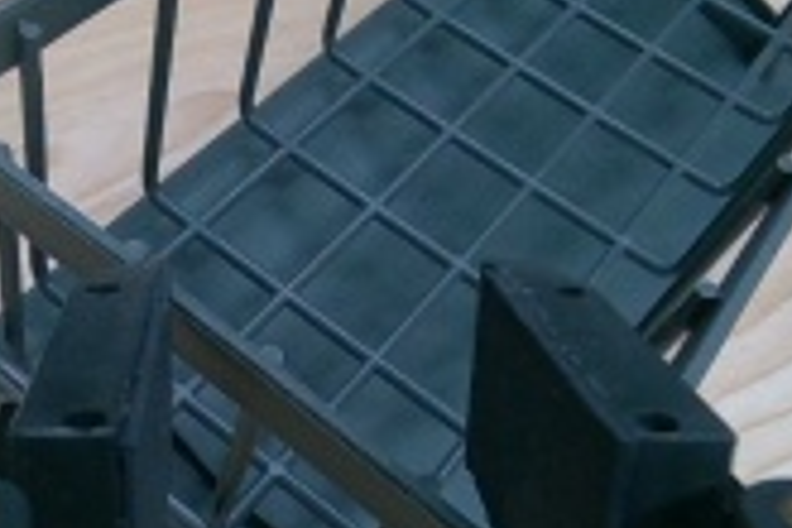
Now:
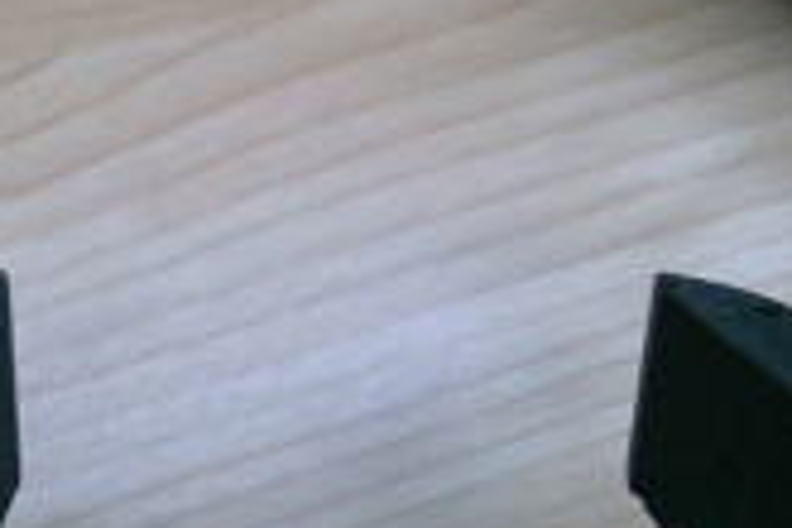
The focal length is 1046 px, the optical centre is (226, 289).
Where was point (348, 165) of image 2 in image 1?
out of view
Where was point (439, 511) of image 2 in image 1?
out of view
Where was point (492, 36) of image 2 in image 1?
out of view
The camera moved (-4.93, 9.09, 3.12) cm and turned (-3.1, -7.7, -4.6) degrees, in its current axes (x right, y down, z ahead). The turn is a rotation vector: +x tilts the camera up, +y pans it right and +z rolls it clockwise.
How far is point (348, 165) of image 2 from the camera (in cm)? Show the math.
Same point in image 1: out of view, so can't triangulate
Depth by eye: about 15.0 cm
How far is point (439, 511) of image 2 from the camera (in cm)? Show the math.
Same point in image 1: out of view, so can't triangulate
Depth by eye: about 12.5 cm
